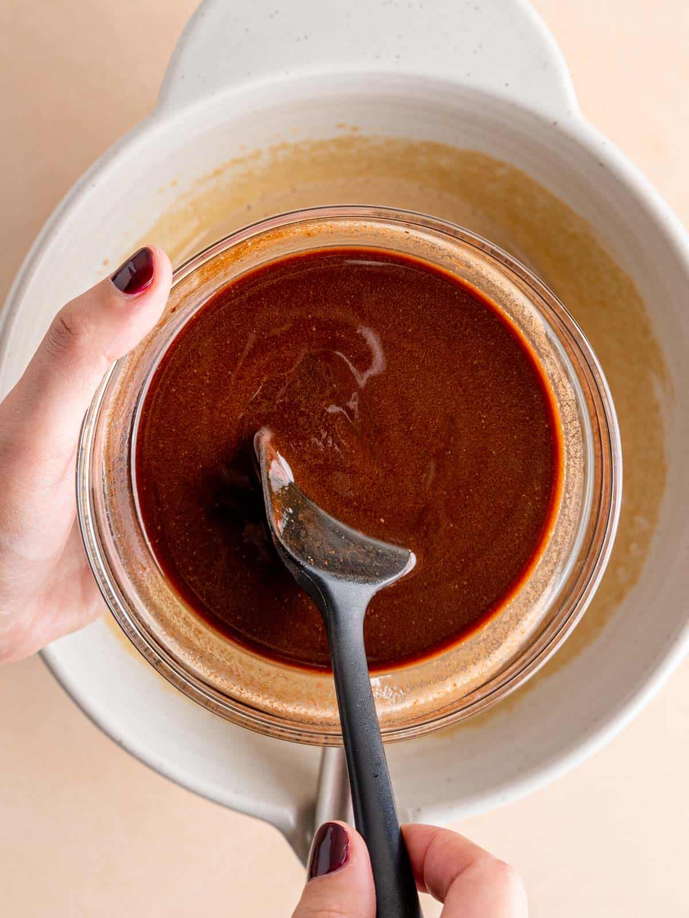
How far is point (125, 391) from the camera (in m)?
0.295
